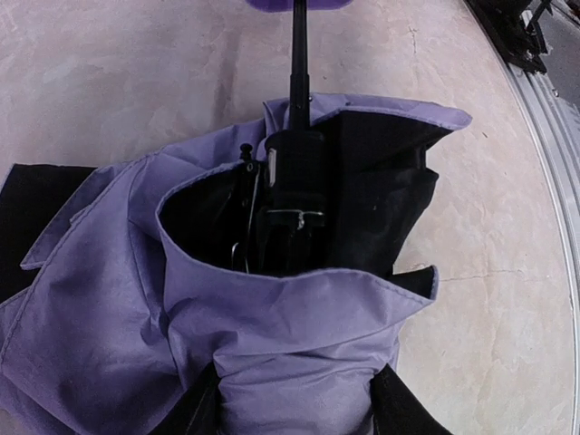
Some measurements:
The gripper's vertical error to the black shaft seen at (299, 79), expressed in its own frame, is 8.5 centimetres up.
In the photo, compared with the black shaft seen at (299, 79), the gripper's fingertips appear lower.
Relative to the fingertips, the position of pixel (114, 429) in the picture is lower.
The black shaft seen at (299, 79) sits 9.3 centimetres from the gripper's fingertips.
